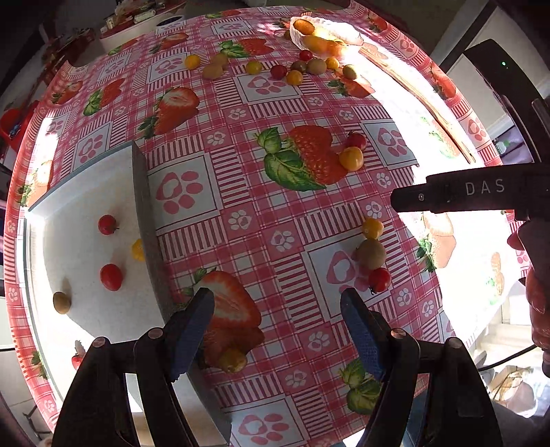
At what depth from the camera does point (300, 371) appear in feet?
0.512

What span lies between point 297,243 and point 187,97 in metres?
0.223

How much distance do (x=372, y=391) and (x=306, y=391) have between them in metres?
0.070

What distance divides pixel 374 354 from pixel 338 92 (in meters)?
0.290

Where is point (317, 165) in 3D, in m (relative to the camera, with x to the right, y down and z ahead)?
(0.039, -0.068, 0.199)

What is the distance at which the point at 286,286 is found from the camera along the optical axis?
0.172 m

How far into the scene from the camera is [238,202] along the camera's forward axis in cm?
18.4

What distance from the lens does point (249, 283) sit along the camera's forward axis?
0.557 ft

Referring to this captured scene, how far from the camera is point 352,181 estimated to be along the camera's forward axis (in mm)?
199

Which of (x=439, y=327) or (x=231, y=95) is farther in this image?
(x=231, y=95)

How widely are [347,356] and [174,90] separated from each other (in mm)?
362

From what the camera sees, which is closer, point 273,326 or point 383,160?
point 273,326

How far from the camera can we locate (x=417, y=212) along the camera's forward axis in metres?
0.200

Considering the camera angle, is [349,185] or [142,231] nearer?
[142,231]

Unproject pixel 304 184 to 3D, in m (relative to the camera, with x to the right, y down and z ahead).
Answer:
(0.026, -0.046, 0.193)

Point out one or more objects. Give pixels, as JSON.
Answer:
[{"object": "white tray", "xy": [83, 193]}]

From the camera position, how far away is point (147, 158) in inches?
7.33

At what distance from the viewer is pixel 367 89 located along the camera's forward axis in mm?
239
